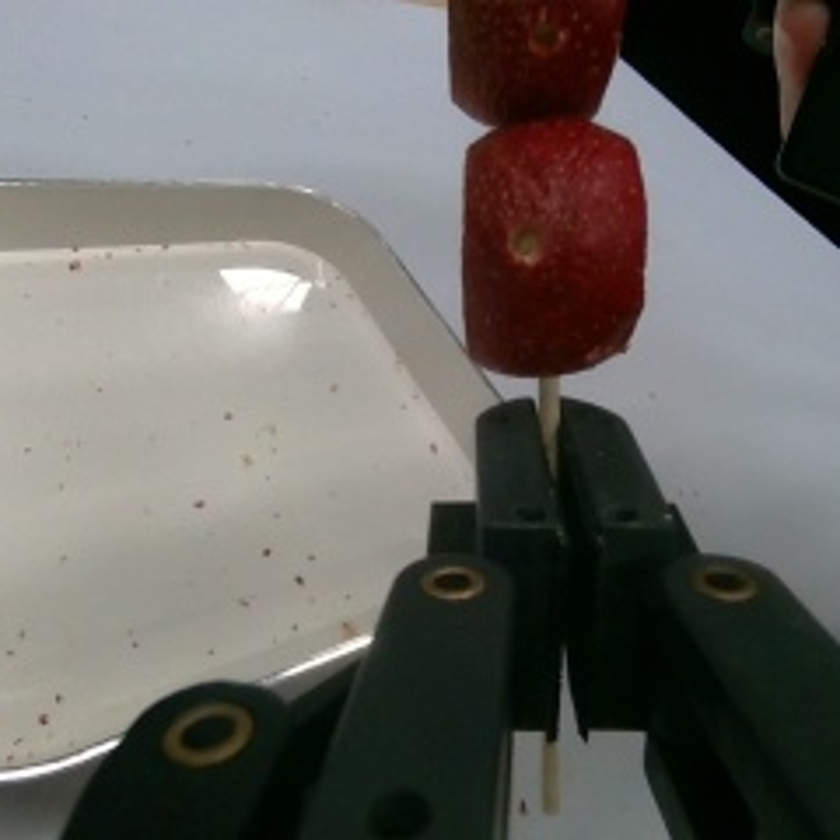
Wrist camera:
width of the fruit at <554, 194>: 0.8 inches
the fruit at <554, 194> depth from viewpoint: 3.1 inches
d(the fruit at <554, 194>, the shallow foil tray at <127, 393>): 5.5 inches
